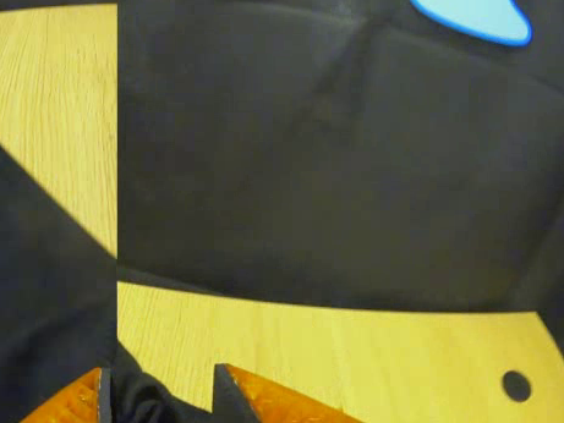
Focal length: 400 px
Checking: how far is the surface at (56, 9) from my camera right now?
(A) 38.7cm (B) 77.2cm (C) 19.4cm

A

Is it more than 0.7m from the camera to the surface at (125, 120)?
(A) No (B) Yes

A

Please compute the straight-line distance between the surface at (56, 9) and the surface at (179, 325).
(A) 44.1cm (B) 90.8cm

A

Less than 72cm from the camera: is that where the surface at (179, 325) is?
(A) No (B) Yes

B

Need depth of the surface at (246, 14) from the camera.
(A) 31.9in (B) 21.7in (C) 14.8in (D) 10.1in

C

